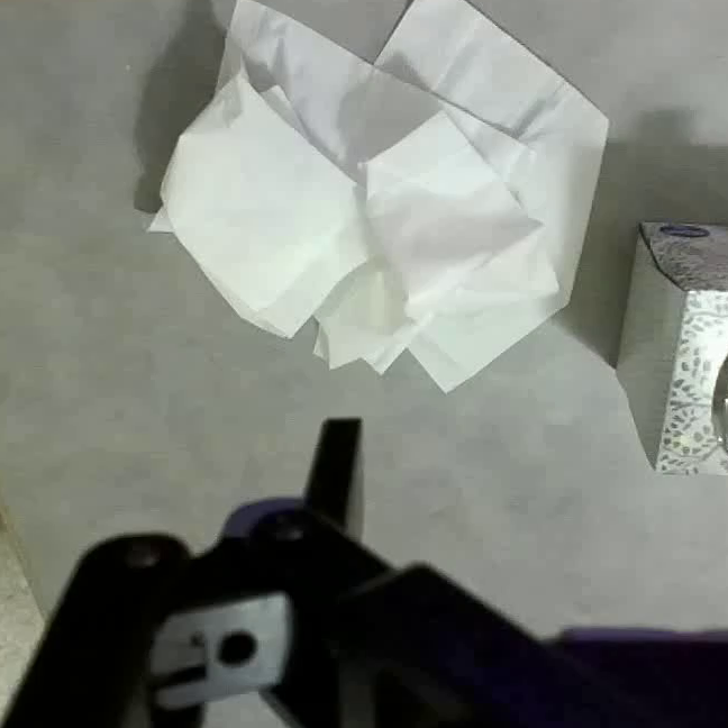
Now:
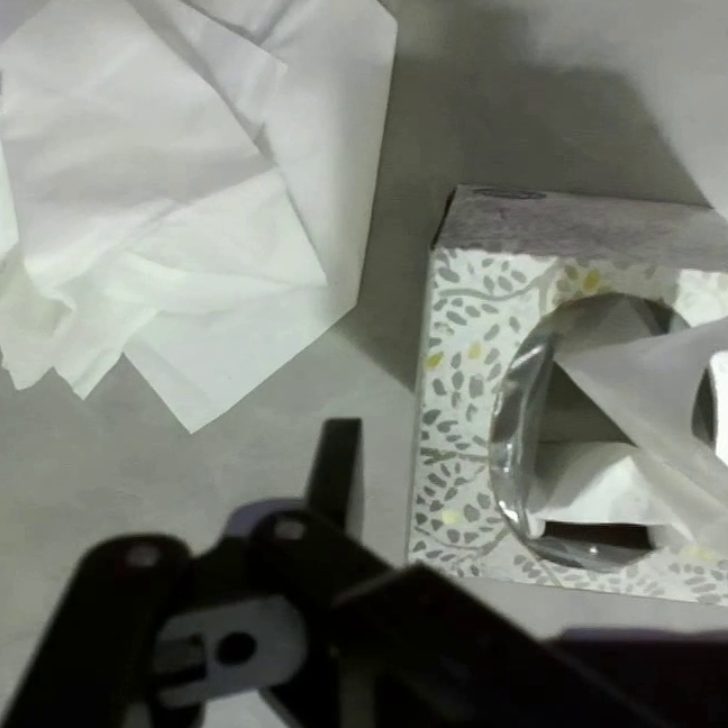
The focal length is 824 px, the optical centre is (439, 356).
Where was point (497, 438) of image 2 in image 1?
[717, 394]
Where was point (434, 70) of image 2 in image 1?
[629, 148]
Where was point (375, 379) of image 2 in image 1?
[577, 352]
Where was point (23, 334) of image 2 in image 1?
[359, 335]
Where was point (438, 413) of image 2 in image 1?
[683, 381]
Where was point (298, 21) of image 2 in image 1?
[545, 123]
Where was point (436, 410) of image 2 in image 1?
[682, 379]
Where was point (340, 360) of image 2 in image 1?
[553, 340]
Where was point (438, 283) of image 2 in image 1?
[689, 309]
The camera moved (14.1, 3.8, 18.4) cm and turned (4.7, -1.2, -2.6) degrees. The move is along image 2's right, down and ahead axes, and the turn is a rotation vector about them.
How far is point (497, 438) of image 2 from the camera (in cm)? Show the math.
In image 1: (717, 394)
Lens distortion: small
With the camera's turn undone = (717, 394) rotated by (-4.7, 1.2, 2.6) degrees = (735, 476)
Shift in x = 735 - 497 = 238 px
Pixels from centre = 735 - 439 = 296 px
Depth = (focal length * move right - pixels from centre * move ahead) / shift = (824 * 14.1 - 296 * 18.4) / 238 = (11618.4 - 5446.4) / 238 = 6172 / 238 = 25.9 cm
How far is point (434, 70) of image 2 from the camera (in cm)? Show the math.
In image 1: (629, 148)
Lens distortion: small
With the camera's turn undone = (629, 148) rotated by (-4.7, 1.2, 2.6) degrees = (652, 227)
Shift in x = 652 - 434 = 218 px
Pixels from centre = 652 - 439 = 213 px
Depth = (focal length * move right - pixels from centre * move ahead) / shift = (824 * 14.1 - 213 * 18.4) / 218 = (11618.4 - 3919.2) / 218 = 7699.2 / 218 = 35.3 cm
